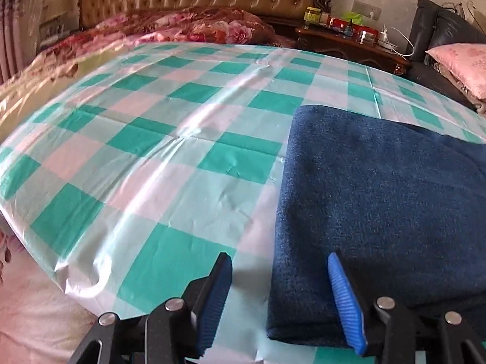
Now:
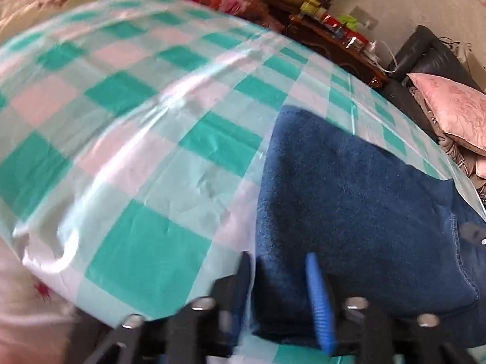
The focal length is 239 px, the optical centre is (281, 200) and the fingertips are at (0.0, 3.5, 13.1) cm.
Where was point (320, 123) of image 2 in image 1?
[337, 114]
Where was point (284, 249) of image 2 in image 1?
[303, 252]
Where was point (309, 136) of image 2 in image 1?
[326, 130]
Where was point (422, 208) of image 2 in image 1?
[468, 175]
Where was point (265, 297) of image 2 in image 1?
[284, 301]
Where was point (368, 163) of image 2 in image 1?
[397, 142]
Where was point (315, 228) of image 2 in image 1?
[344, 219]
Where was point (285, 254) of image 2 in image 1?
[304, 257]
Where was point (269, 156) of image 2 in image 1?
[287, 158]
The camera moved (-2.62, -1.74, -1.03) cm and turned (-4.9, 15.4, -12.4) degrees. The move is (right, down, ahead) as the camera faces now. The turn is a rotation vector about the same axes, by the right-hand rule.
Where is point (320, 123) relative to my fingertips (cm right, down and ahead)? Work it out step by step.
Match in image 1: (337, 114)
Lens distortion: too large to triangulate
Depth: about 24.9 cm
Right of the camera: about 4.3 cm
Down from the camera: about -8.4 cm
From the fingertips = (right, down, depth) - fingertips = (4.3, -8.4, 24.9) - (0.0, 3.5, 13.1) = (4.3, -11.9, 11.8) cm
If I closed now, would that point be between the fingertips? no
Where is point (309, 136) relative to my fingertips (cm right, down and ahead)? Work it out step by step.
Match in image 1: (326, 130)
Lens distortion: too large to triangulate
Depth: about 23.0 cm
Right of the camera: about 2.8 cm
Down from the camera: about -6.4 cm
From the fingertips = (right, down, depth) - fingertips = (2.8, -6.4, 23.0) - (0.0, 3.5, 13.1) = (2.8, -9.9, 9.9) cm
If I closed now, would that point be between the fingertips? no
